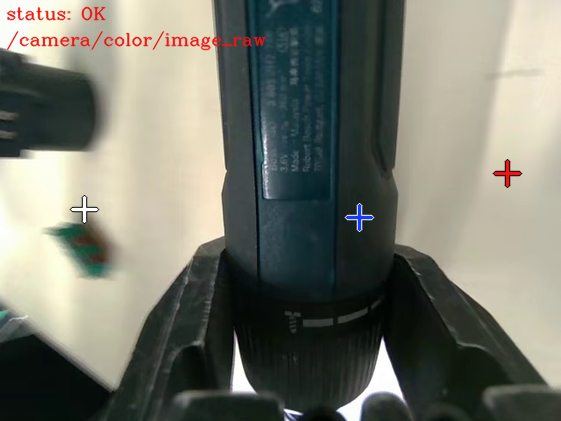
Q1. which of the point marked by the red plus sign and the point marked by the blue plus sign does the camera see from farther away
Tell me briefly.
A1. The point marked by the red plus sign is deeper.

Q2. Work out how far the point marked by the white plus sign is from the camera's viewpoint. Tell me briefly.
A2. About 236 millimetres.

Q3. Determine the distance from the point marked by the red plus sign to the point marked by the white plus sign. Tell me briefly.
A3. About 244 millimetres apart.

